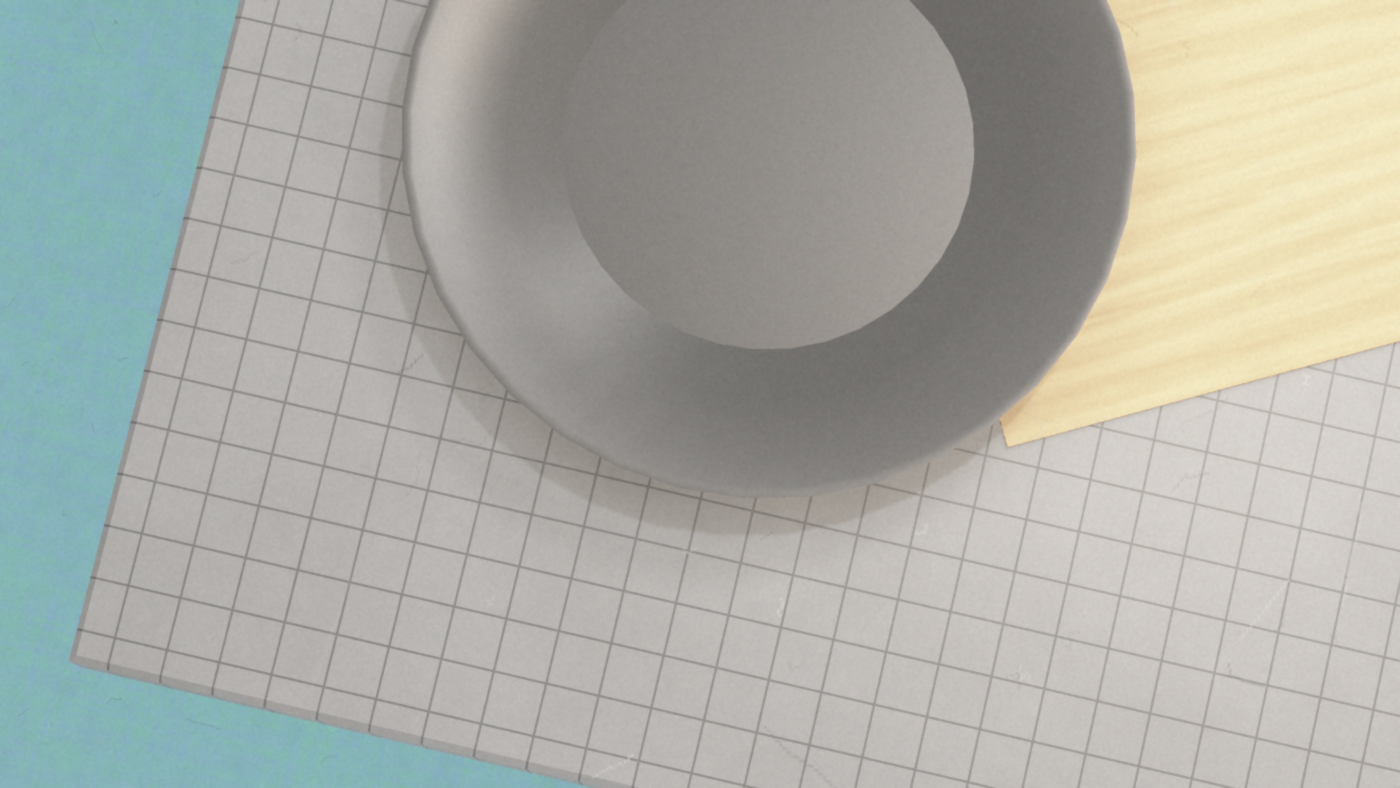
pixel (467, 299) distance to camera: 99 cm
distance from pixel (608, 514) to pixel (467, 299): 7 cm
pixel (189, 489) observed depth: 100 cm
